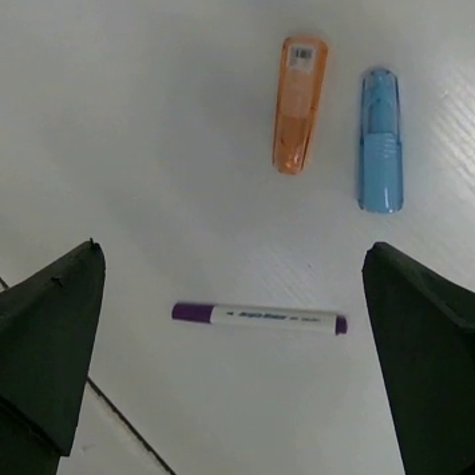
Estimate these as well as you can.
1. Viewing this photo the right way up, on which side of the blue highlighter at (382,163) does the orange highlighter at (304,52) appear: left or right?
left
2. Suppose someone rolled the orange highlighter at (304,52) directly at the blue highlighter at (382,163). Would it head toward the left or right of the photo?
right
